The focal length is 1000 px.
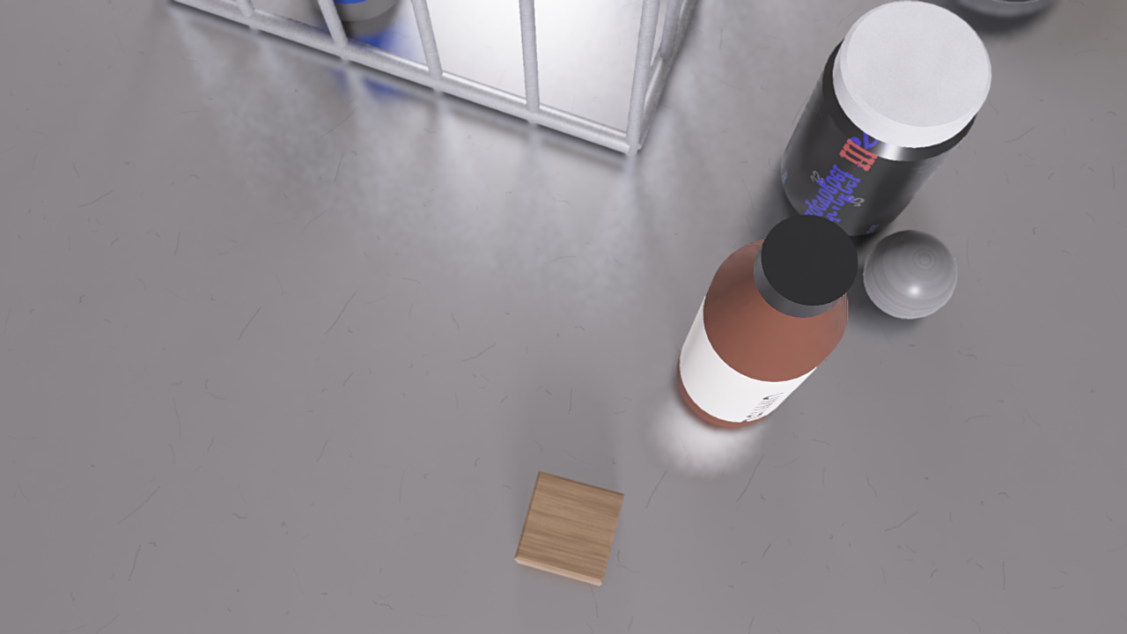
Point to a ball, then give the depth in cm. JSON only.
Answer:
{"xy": [909, 274], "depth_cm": 43.1}

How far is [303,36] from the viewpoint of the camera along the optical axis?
496mm

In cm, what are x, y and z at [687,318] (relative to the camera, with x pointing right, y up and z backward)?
(5.7, -0.1, -46.5)

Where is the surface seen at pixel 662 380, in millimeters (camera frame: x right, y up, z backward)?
(45, -29, -457)

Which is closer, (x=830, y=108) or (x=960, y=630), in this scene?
(x=830, y=108)

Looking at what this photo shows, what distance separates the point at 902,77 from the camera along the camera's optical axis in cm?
38.1

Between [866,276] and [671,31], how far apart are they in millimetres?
144

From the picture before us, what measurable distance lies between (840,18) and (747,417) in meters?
0.22

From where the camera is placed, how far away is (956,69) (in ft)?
1.25

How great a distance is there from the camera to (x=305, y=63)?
0.50 meters

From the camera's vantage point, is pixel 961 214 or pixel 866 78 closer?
pixel 866 78

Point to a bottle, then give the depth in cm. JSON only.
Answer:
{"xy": [768, 320], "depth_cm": 32.9}

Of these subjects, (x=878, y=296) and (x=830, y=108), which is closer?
(x=830, y=108)

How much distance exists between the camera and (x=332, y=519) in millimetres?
439

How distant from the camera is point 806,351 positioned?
34.0cm

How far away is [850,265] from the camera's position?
0.31 metres

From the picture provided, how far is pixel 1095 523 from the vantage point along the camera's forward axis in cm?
43.8

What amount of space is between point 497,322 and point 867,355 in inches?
6.74

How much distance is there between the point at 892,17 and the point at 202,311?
326mm
